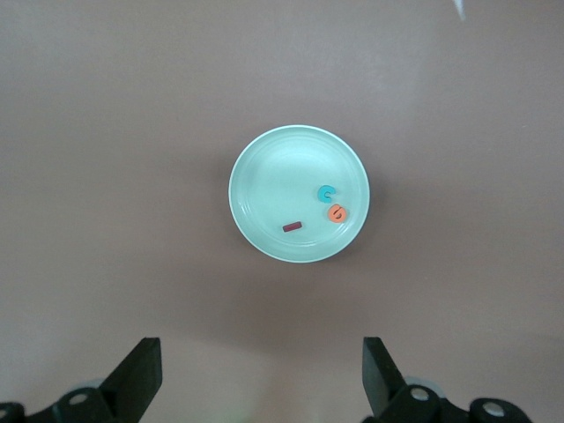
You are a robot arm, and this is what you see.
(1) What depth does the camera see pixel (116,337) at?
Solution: That's 61.8 centimetres.
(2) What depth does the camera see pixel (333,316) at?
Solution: That's 55.3 centimetres.
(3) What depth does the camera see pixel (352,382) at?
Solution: That's 58.4 centimetres.
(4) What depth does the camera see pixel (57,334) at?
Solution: That's 63.3 centimetres.
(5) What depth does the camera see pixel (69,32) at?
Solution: That's 47.6 centimetres.
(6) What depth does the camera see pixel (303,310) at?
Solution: That's 55.6 centimetres.
